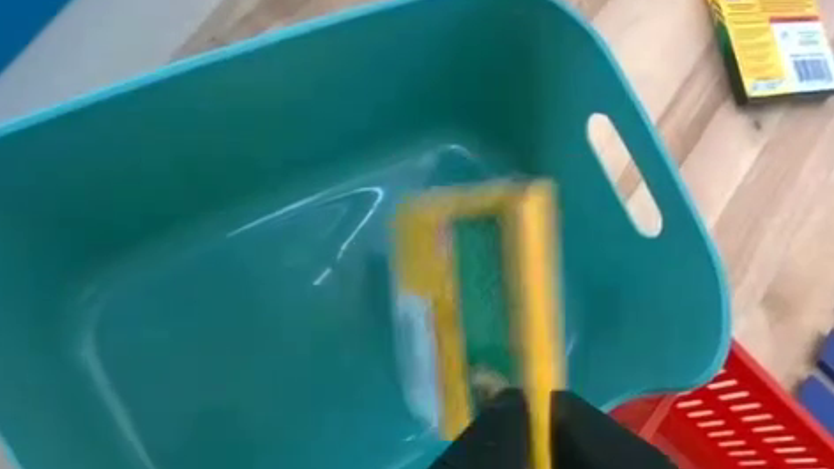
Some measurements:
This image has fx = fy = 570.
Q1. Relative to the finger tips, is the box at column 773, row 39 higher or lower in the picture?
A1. Higher.

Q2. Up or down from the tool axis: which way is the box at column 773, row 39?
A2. Up.

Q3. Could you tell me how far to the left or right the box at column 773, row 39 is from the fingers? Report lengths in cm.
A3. Right by 14.5 centimeters.

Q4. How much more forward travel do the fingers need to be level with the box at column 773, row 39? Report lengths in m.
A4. Approx. 0.245 meters.

